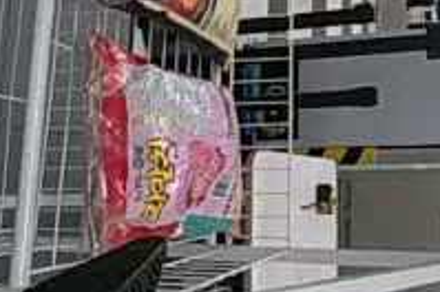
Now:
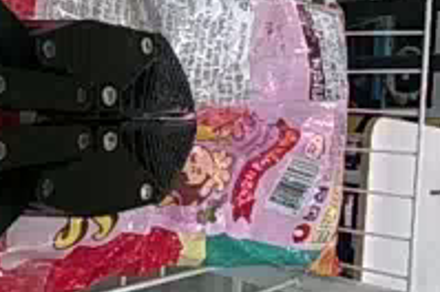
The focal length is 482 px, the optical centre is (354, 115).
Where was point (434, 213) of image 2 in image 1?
[305, 225]
